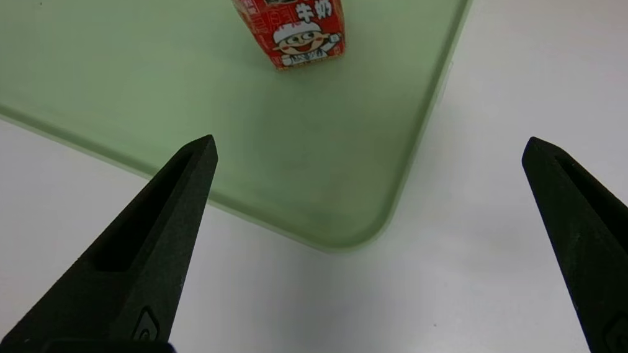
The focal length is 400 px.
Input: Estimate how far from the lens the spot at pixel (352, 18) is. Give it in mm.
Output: 262
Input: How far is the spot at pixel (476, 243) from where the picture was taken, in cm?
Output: 23.9
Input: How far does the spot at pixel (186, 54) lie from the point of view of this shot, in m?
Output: 0.278
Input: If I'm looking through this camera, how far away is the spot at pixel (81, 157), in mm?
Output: 284
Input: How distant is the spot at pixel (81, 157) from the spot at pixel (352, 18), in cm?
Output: 20.8
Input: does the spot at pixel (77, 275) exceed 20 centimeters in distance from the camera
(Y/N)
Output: N
